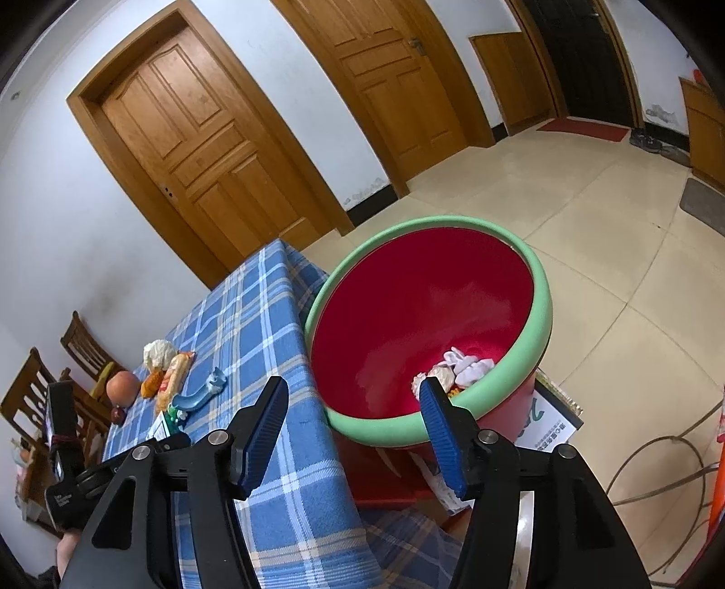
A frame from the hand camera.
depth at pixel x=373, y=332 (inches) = 15
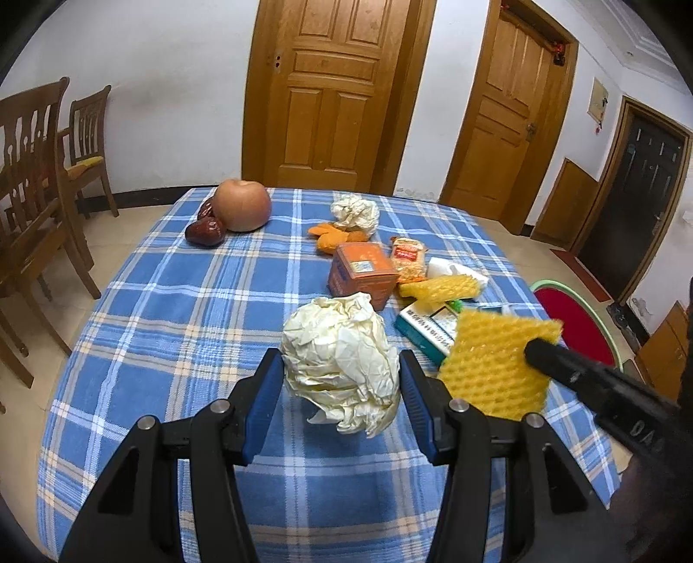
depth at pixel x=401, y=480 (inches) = 5
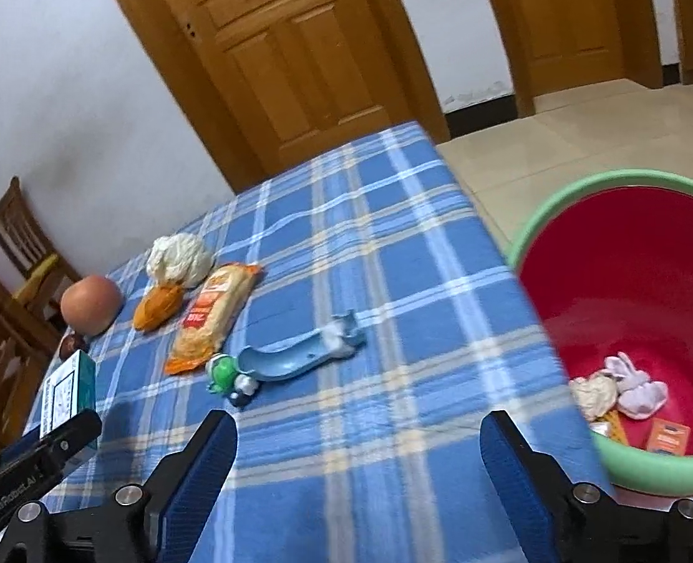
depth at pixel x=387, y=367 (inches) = 8
